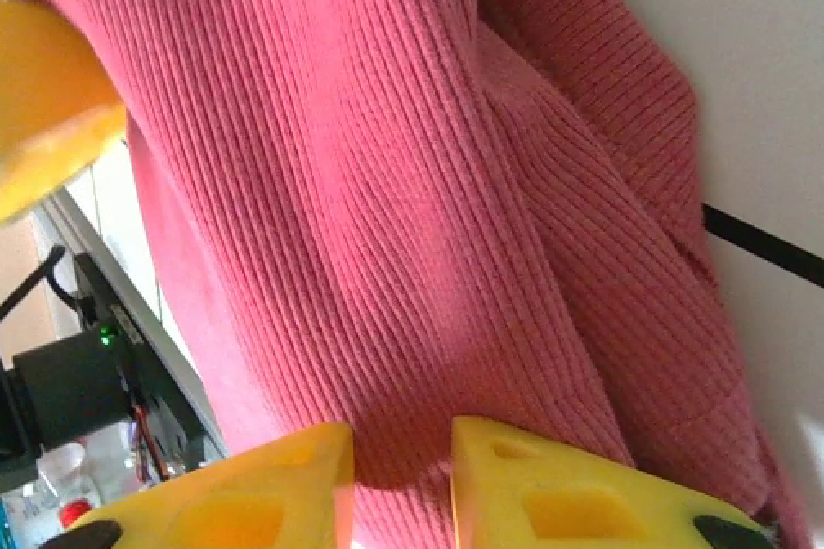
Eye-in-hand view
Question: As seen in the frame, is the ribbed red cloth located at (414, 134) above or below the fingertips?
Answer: above

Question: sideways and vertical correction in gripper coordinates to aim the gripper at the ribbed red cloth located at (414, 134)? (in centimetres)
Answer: right by 0.2 / up by 4.4

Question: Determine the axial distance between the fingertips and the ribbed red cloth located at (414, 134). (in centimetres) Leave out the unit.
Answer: 1.3

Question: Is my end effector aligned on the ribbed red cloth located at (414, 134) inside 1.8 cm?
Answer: nope

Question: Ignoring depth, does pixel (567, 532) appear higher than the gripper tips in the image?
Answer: nope

